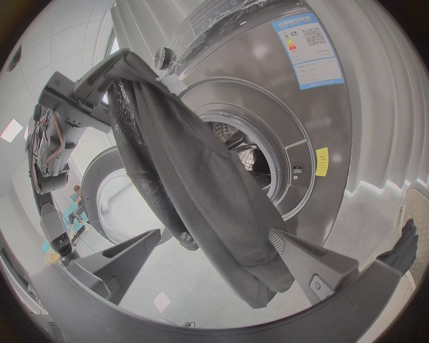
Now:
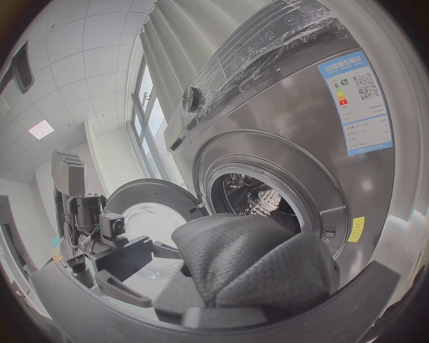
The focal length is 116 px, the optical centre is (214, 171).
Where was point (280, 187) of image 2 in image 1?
[246, 127]
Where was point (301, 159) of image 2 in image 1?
[261, 98]
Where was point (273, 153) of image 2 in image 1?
[237, 97]
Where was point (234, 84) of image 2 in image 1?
[201, 40]
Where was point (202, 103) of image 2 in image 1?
[173, 59]
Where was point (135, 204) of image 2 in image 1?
[113, 172]
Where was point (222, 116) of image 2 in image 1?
[191, 69]
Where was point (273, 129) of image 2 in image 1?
[235, 74]
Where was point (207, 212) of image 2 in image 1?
hidden
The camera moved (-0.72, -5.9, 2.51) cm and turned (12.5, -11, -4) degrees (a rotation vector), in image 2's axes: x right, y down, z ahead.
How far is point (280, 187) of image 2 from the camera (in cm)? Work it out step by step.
Match in image 1: (246, 127)
Lens distortion: too large to triangulate
Depth by eye ≈ 17.8 cm
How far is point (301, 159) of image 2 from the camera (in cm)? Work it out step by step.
Match in image 1: (261, 98)
Lens distortion: too large to triangulate
Depth by eye ≈ 13.8 cm
